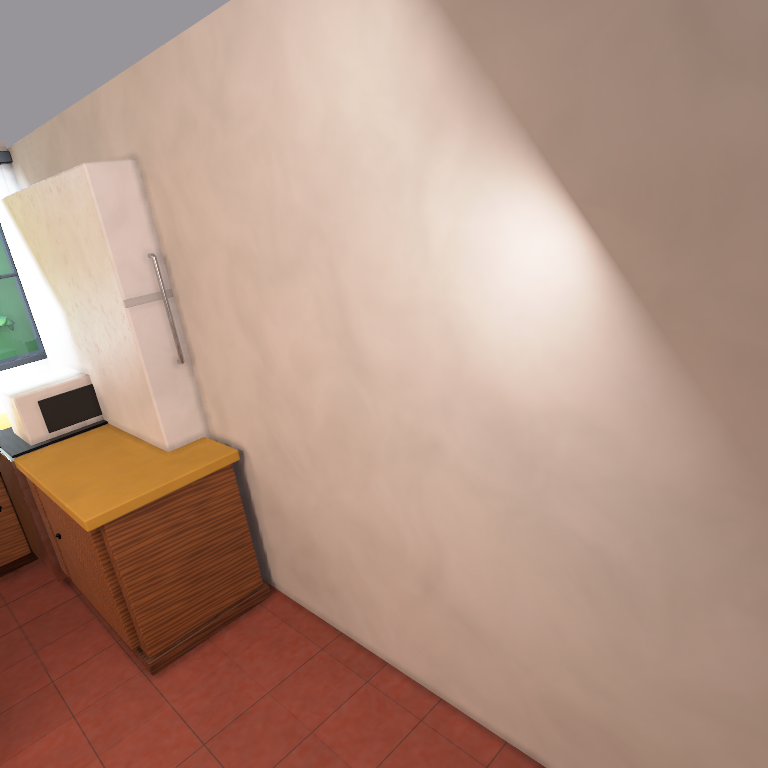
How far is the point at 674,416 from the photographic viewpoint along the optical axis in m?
1.316

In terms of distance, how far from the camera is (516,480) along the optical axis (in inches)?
67.68

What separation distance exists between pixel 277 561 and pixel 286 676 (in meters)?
0.629

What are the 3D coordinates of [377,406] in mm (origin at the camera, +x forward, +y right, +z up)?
(2072, -23, -81)

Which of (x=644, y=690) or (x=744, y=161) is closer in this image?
(x=744, y=161)

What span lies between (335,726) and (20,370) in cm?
353.4

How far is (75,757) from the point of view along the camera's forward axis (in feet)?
7.907

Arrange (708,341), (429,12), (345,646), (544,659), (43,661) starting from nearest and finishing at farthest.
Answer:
(708,341)
(429,12)
(544,659)
(345,646)
(43,661)

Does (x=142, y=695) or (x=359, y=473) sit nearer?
(x=359, y=473)

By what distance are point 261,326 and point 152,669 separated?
5.741ft

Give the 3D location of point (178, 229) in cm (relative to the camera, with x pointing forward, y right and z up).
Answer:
(268.7, -95.9, 72.1)

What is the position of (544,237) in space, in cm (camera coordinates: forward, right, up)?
(139.6, 38.9, 35.5)

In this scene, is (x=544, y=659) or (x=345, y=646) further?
(x=345, y=646)

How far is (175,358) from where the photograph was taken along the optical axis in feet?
9.882

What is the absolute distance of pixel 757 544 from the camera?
50.34 inches

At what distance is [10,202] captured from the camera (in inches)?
140.97

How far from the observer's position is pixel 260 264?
2.302m

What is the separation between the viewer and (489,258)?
152.8 cm

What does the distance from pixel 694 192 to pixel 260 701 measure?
8.351ft

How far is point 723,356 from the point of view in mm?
1200

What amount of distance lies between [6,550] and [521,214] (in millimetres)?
3902

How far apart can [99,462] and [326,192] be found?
2052mm

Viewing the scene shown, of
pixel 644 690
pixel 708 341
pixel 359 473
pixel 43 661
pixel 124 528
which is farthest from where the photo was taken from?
pixel 43 661
